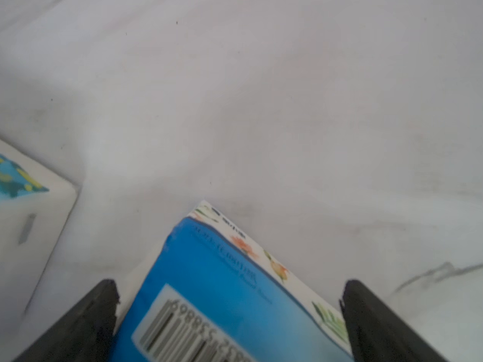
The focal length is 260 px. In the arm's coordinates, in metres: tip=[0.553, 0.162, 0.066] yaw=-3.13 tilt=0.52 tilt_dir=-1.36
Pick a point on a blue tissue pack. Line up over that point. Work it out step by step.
Blue tissue pack: pixel (228, 328)
Where the gripper would land: (230, 297)
Gap right in the image ≈ 0.001 m
Gap up in the image ≈ -0.001 m
Image right, in the arm's axes = (cos(yaw), sin(yaw)) = (cos(-3.13), sin(-3.13)) = (-1.000, -0.012)
Image up, in the arm's axes = (-sin(yaw), cos(yaw)) = (0.012, -1.000)
Move = gap right * image right + gap up * image up = 0.001 * (-1.000, -0.012) + (-0.001) * (0.012, -1.000) = (-0.001, 0.001) m
New position = tip + move = (0.553, 0.162) + (-0.001, 0.001) = (0.552, 0.163) m
Distance to move = sqrt((-0.001)^2 + 0.001^2) = 0.001 m
Lined up before moving (within 0.02 m)? 0.001 < 0.02, so yes
